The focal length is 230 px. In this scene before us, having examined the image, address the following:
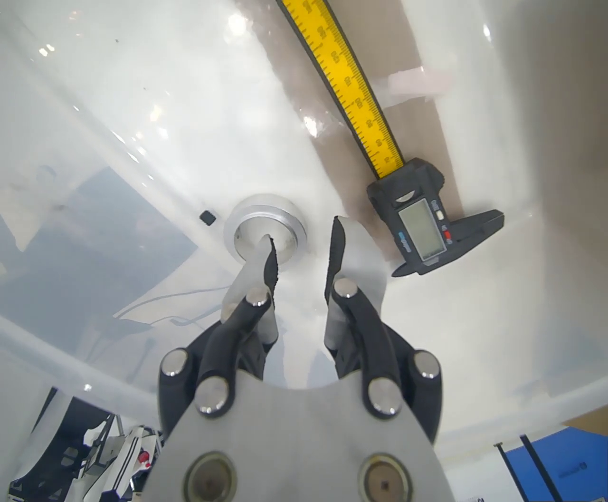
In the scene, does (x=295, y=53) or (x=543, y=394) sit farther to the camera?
(x=543, y=394)

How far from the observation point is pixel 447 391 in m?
0.275

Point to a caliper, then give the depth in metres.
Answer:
[373, 134], 0.104 metres

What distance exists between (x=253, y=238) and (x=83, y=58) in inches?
4.66

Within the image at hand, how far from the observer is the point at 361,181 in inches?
4.90

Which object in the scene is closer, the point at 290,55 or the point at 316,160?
the point at 290,55

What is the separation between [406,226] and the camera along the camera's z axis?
4.70 inches

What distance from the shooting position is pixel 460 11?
0.082 m

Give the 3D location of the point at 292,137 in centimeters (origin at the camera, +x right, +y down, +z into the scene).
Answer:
(-0.5, -5.2, 11.2)

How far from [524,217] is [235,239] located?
0.183 m

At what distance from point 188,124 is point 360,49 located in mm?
85

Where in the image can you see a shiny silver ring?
[242,224]

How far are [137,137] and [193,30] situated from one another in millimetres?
57

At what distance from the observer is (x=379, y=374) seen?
6.1cm

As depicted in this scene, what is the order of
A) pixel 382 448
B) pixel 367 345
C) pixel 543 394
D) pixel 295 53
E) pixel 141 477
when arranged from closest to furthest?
1. pixel 382 448
2. pixel 367 345
3. pixel 295 53
4. pixel 543 394
5. pixel 141 477

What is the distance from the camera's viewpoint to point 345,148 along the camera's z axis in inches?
4.51

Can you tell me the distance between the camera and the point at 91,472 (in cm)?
100.5

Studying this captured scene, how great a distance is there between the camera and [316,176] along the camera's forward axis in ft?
0.403

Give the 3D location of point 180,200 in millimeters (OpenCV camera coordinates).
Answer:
(-71, -24, 131)
